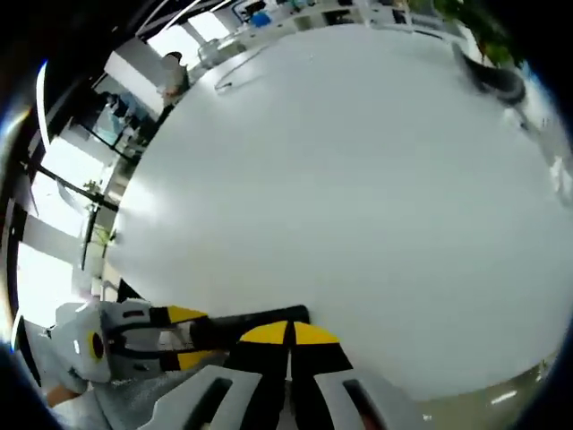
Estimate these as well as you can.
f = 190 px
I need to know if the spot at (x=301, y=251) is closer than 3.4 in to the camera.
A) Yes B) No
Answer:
B)
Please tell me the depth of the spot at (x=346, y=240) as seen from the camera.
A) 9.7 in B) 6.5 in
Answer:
B)
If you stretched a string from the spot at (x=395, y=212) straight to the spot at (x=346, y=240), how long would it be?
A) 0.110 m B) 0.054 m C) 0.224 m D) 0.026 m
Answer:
B)
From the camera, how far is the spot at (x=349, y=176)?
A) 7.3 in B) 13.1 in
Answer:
A)
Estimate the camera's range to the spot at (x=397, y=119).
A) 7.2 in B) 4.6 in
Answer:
A)
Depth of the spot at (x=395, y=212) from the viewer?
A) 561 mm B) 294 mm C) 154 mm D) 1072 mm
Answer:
C)
